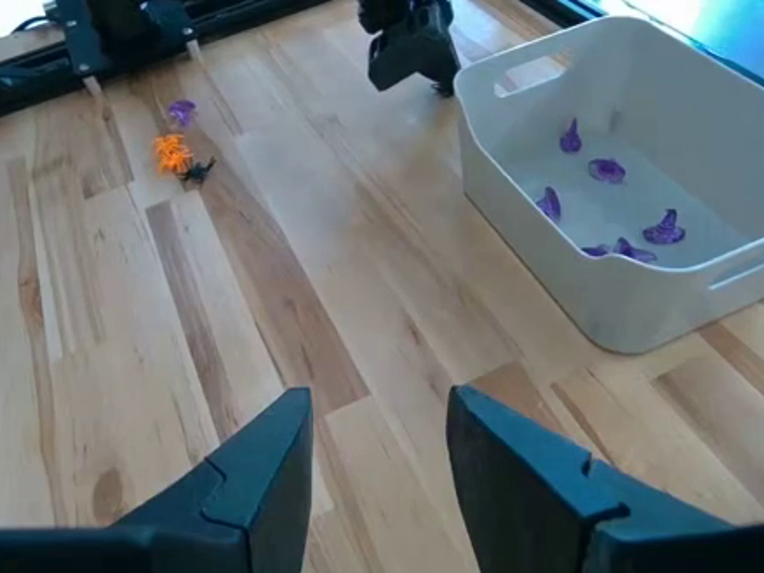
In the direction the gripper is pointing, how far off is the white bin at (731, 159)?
Ignoring sideways offset, the white bin at (731, 159) is ahead of the fingertips along the gripper's axis by 24.9 centimeters.
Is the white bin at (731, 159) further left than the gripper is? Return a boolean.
false
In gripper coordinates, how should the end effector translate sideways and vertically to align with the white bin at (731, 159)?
To center the white bin at (731, 159) on the tool axis, the gripper moves 22.6 centimeters right and 2.4 centimeters up.
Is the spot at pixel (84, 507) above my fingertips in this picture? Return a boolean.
False.
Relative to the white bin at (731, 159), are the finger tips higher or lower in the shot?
The finger tips are lower in the shot.
